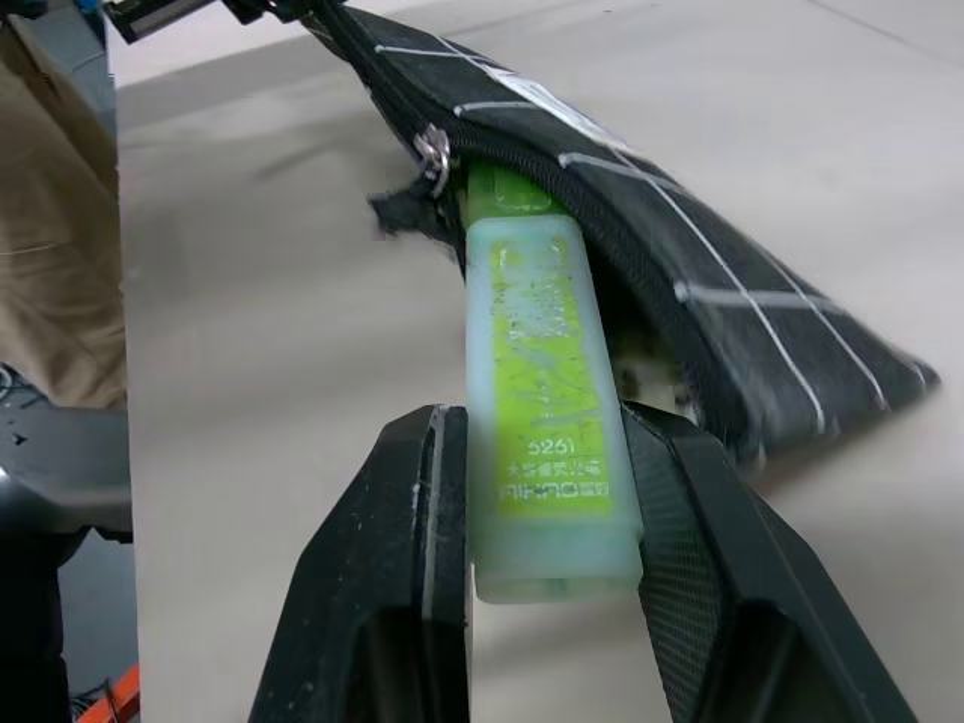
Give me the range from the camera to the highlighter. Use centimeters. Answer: 9.1 cm
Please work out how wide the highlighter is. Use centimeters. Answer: 2.3 cm
